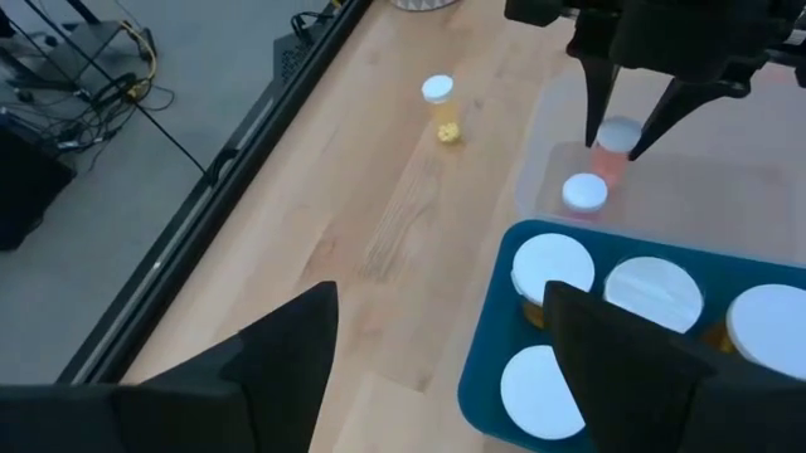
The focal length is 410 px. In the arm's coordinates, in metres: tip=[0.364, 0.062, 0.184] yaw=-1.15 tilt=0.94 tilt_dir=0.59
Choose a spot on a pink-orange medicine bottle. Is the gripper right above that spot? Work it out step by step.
Pink-orange medicine bottle: pixel (620, 131)
Where the gripper would land: (480, 393)
Error right in the picture ≈ 0.110 m
Error up in the picture ≈ 0.157 m
Picture right, in the arm's axes = (cos(yaw), sin(yaw)) = (cos(-1.15), sin(-1.15)) = (0.408, -0.913)
Picture up, in the arm's axes = (-sin(yaw), cos(yaw)) = (0.913, 0.408)
Move = error right * picture right + error up * picture up = 0.110 * (0.408, -0.913) + 0.157 * (0.913, 0.408) = (0.188, -0.036) m
New position = tip + move = (0.364, 0.062) + (0.188, -0.036) = (0.552, 0.026) m
Distance to move = sqrt(0.188^2 + (-0.036)^2) = 0.191 m
Lined up (within 0.02 m)? 0.191 >= 0.02, so no
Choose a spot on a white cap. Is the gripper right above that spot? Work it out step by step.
White cap: pixel (650, 287)
Where the gripper would land: (480, 393)
Error right in the picture ≈ 0.094 m
Error up in the picture ≈ 0.046 m
Picture right, in the arm's axes = (cos(yaw), sin(yaw)) = (cos(-1.15), sin(-1.15)) = (0.408, -0.913)
Picture up, in the arm's axes = (-sin(yaw), cos(yaw)) = (0.913, 0.408)
Move = error right * picture right + error up * picture up = 0.094 * (0.408, -0.913) + 0.046 * (0.913, 0.408) = (0.080, -0.067) m
New position = tip + move = (0.364, 0.062) + (0.080, -0.067) = (0.444, -0.005) m
Distance to move = sqrt(0.080^2 + (-0.067)^2) = 0.104 m
Lined up (within 0.02 m)? 0.104 >= 0.02, so no
